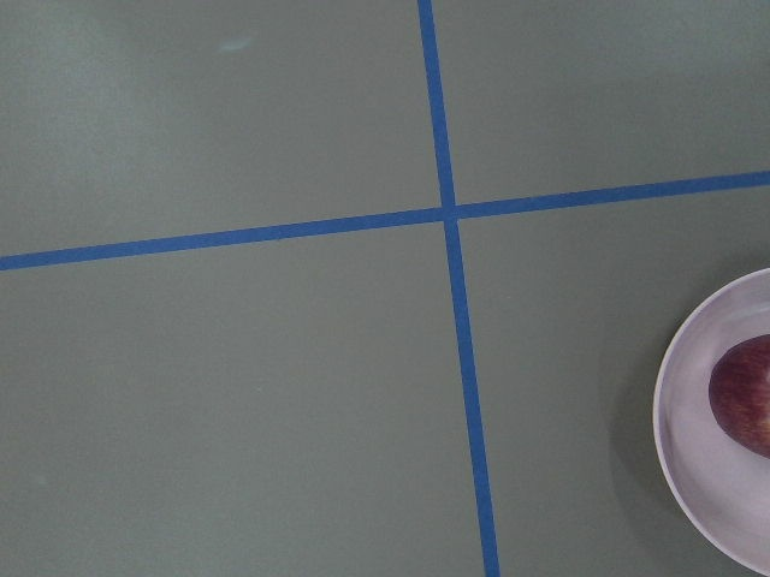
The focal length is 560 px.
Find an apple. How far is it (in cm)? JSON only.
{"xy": [745, 392], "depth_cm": 33.0}
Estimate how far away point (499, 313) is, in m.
0.384
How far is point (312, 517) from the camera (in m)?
0.379
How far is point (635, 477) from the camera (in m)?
0.372
